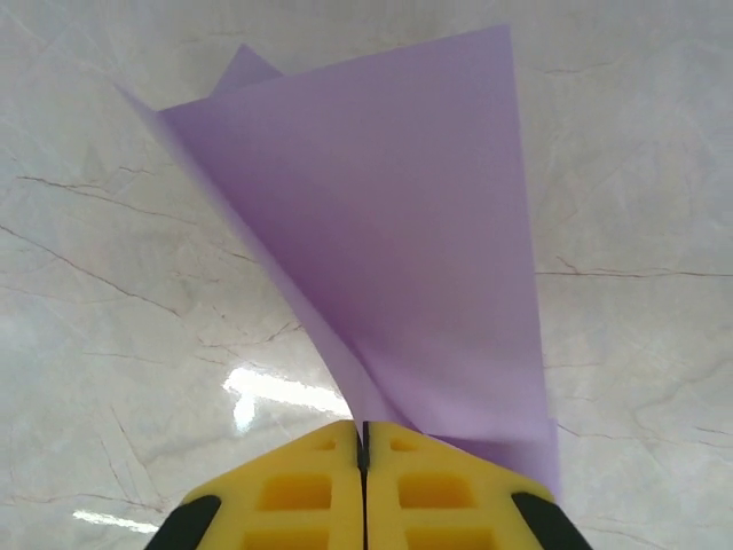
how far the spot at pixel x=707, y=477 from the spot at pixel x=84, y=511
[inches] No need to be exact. Roughly 8 in.
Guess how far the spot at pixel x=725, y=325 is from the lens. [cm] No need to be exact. Roughly 13 cm.
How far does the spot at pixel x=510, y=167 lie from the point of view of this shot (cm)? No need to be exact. Roughly 12 cm.
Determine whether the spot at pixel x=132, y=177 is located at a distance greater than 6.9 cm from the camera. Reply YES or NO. YES.
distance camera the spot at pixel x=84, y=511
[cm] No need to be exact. Roughly 14 cm.
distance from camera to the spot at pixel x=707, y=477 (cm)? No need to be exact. Roughly 14 cm.
